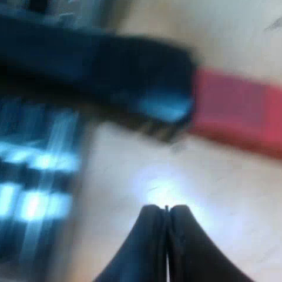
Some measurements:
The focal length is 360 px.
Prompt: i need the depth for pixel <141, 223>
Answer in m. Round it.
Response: About 0.10 m

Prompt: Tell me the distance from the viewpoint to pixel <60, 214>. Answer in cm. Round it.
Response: About 22 cm

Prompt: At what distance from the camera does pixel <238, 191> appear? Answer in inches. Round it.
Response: About 12 in

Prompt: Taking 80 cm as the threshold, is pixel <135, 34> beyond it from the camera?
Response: No

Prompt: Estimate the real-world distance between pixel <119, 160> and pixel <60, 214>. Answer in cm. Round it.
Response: About 8 cm

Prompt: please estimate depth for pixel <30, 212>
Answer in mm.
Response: About 218 mm

